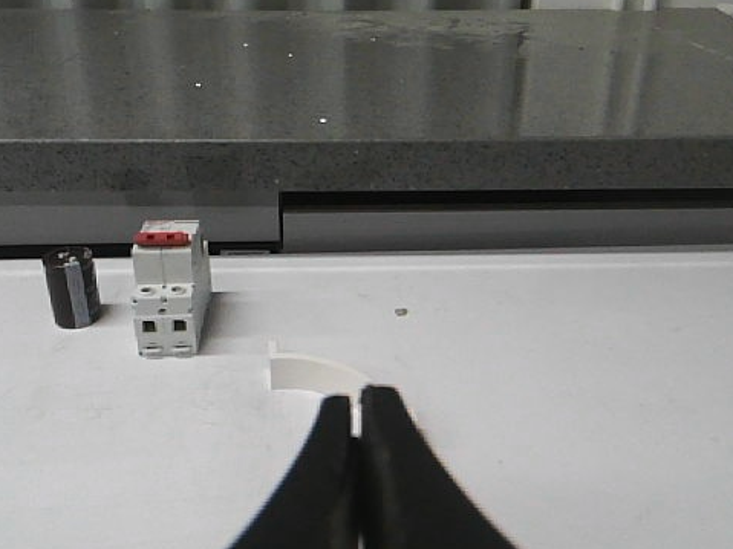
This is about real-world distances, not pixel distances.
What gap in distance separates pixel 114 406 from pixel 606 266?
0.360m

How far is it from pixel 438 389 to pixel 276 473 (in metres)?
0.108

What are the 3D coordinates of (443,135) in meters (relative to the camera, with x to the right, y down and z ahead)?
(0.055, -0.100, 0.538)

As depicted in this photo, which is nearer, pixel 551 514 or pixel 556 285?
pixel 551 514

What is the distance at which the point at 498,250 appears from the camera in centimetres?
58.9

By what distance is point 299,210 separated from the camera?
0.564 m

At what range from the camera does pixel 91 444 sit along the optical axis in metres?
0.390

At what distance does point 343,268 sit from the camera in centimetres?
56.0

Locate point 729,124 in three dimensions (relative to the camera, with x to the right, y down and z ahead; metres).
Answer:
(0.267, -0.111, 0.560)

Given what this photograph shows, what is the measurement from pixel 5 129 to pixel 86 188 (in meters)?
0.076

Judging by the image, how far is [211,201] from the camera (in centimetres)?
55.1

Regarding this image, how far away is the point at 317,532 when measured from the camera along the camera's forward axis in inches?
3.01

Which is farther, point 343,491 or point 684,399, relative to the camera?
point 684,399

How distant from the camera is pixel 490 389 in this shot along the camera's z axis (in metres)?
0.433

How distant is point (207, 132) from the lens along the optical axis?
0.538m

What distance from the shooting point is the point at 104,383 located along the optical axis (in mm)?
435

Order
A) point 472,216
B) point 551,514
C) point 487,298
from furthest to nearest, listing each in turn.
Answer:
point 472,216
point 487,298
point 551,514

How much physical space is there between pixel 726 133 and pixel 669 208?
68mm

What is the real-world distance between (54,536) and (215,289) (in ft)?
0.725

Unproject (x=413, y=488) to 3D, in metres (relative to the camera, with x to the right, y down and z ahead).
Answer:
(0.005, 0.024, 0.085)

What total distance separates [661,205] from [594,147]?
0.287 feet

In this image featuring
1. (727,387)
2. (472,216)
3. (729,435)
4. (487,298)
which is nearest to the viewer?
(729,435)
